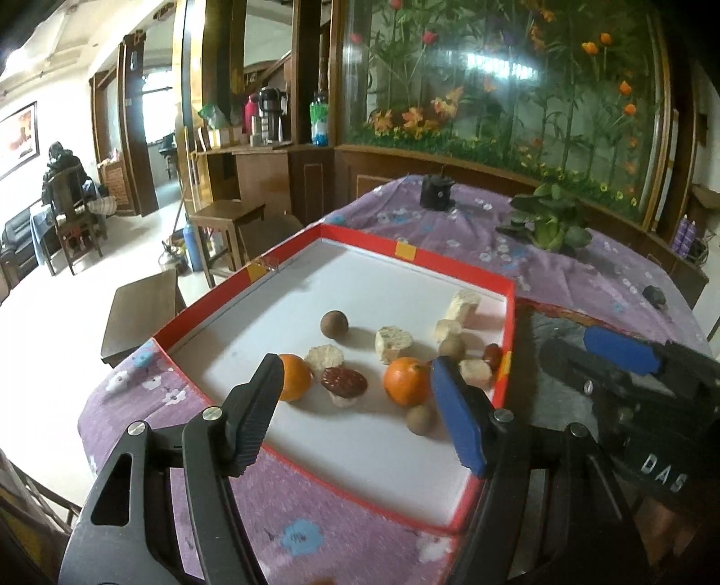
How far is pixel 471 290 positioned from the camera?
30.4cm

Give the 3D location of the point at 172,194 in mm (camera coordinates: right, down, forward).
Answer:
(-2503, -1355, 2982)

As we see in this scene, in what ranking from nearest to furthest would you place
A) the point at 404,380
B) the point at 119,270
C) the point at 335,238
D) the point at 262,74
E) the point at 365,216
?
the point at 404,380 < the point at 335,238 < the point at 365,216 < the point at 262,74 < the point at 119,270

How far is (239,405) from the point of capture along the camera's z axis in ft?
0.254

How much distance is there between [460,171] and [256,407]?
4.475 feet

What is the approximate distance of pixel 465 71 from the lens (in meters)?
0.923

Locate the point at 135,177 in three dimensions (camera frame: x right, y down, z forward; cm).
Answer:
(-268.4, -141.3, 233.7)

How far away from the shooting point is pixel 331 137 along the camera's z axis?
4.318 feet

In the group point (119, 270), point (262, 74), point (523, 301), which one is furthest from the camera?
point (119, 270)

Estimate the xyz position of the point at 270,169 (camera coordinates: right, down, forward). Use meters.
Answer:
(-0.479, -0.692, 1.386)

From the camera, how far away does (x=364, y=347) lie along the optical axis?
0.754 ft

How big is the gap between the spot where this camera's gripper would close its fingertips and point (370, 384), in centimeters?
7.8

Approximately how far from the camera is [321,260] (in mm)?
337

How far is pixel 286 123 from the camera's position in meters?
1.427

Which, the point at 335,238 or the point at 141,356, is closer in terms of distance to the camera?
the point at 141,356

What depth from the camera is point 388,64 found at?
3.423ft

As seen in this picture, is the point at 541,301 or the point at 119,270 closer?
the point at 541,301

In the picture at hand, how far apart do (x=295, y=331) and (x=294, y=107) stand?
4.975 ft

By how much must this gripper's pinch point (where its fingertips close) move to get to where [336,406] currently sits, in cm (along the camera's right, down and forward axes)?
(-1.4, 4.4, 5.4)

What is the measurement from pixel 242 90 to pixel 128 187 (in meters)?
2.228

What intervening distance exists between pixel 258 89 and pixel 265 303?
1.975 meters

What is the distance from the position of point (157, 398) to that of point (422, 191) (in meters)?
0.538

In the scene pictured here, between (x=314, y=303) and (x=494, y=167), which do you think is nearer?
(x=314, y=303)

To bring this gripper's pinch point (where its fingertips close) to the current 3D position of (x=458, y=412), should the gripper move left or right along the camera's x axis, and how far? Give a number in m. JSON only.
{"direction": "right", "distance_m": 0.034}

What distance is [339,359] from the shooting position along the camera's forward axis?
7.70 inches

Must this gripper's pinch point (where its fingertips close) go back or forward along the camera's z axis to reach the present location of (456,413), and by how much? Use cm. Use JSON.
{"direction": "back", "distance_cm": 4.7}
